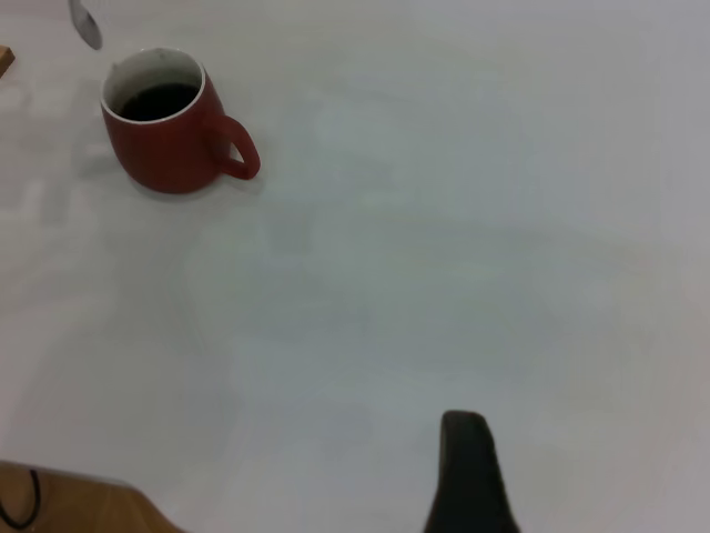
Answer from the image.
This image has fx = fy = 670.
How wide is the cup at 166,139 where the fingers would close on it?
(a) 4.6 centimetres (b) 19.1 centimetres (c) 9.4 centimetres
(c)
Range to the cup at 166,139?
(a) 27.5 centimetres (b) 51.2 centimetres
(b)
